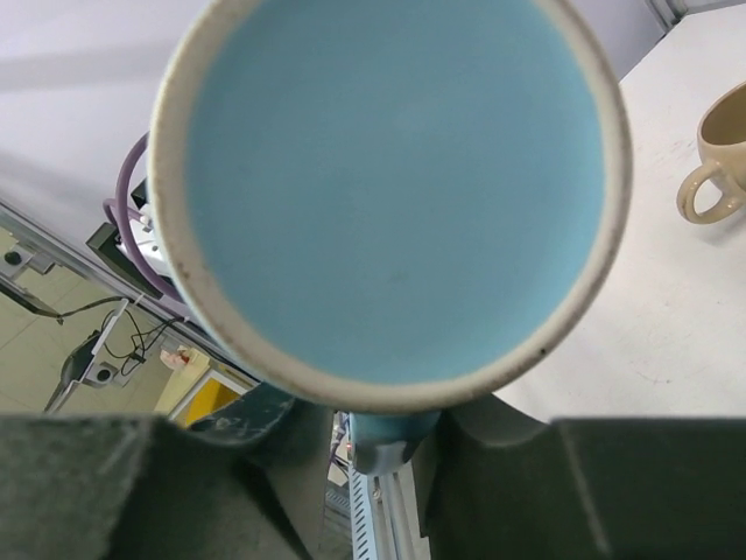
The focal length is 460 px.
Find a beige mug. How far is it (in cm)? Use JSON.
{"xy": [720, 133], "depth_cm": 40.0}
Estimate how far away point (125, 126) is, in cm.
74.0
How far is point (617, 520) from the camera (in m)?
0.030
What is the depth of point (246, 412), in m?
0.080
